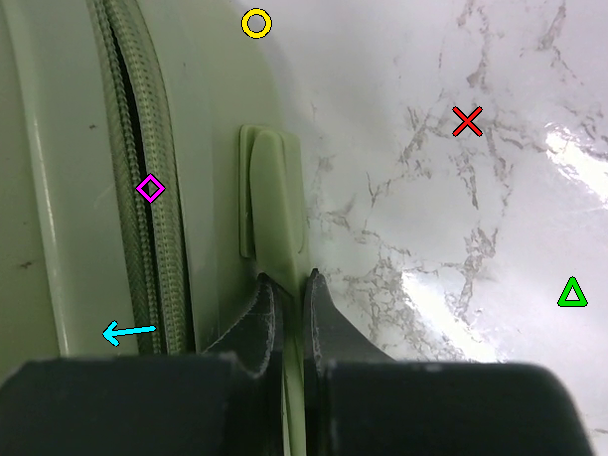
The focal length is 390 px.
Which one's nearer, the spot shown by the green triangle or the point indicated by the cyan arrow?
In the depth comparison of the spot shown by the green triangle and the point indicated by the cyan arrow, the closer one is the point indicated by the cyan arrow.
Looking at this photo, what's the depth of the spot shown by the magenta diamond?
The estimated depth of the spot shown by the magenta diamond from the camera is 10.3 centimeters.
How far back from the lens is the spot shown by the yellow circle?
The depth of the spot shown by the yellow circle is 20.0 centimeters.
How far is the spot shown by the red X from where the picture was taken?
The camera's distance to the spot shown by the red X comes out to 16.7 centimeters.
